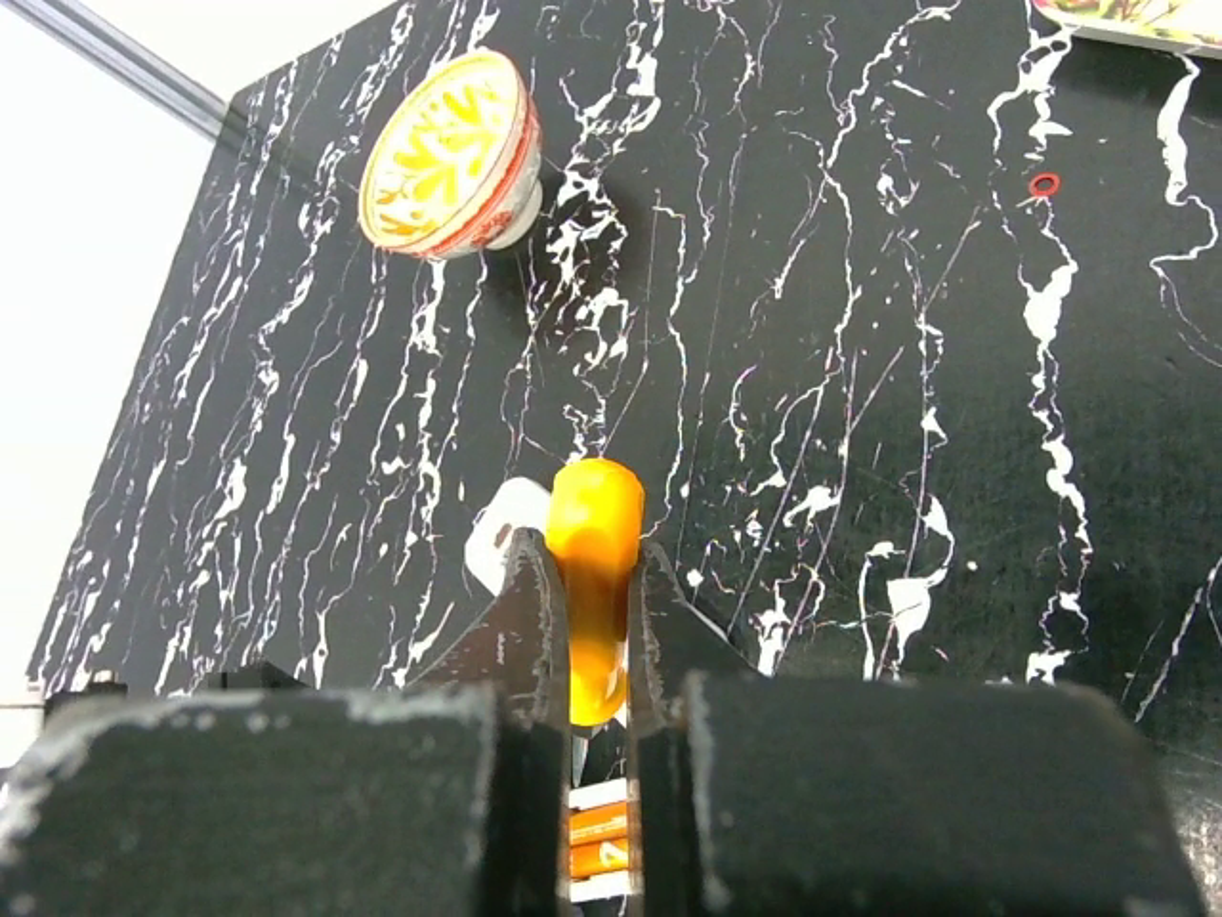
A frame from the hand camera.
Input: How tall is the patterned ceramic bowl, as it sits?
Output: As it sits, the patterned ceramic bowl is 60 mm tall.
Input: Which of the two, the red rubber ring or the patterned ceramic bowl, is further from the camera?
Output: Of the red rubber ring and the patterned ceramic bowl, the more remote from the camera is the patterned ceramic bowl.
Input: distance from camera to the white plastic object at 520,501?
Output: The estimated depth of the white plastic object at 520,501 from the camera is 328 mm.
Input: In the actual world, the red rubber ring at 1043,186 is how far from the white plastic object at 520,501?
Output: The vector from the red rubber ring at 1043,186 to the white plastic object at 520,501 has a length of 233 mm.
